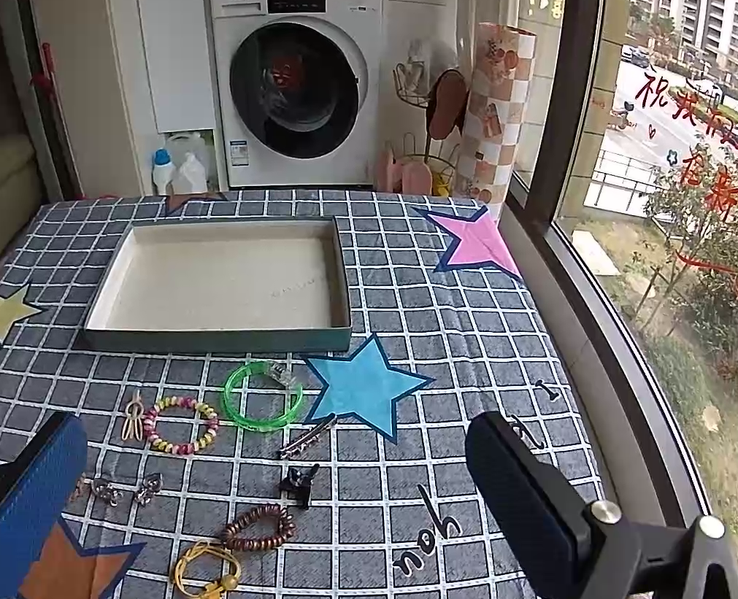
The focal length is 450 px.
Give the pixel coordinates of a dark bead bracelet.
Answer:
(261, 528)

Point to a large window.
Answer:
(725, 156)

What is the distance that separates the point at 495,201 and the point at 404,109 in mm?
536

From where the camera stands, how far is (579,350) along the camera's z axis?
3.881ft

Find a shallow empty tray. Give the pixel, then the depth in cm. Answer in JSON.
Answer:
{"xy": [214, 338], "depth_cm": 43.4}

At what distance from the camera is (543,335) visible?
1.713 feet

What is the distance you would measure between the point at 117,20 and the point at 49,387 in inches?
45.75

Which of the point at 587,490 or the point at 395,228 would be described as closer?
the point at 587,490

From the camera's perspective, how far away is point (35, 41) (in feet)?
2.99

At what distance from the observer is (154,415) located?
1.248 ft

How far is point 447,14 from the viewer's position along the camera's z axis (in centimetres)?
144.3

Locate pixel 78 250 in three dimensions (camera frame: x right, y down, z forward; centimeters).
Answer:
(-42.0, -7.2, 55.4)

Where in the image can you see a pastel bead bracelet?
(181, 426)

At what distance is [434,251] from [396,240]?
0.185ft

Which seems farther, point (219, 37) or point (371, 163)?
point (371, 163)

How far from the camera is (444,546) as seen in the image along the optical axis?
0.33 m

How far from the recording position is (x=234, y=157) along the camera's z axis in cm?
161.4

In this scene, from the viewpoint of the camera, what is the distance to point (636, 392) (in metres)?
0.94

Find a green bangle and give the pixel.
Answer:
(263, 397)

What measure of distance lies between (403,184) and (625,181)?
2.540 feet

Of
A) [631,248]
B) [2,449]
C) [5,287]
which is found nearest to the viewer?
[2,449]

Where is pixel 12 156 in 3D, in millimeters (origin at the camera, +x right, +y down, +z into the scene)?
(-1116, -469, 1050)
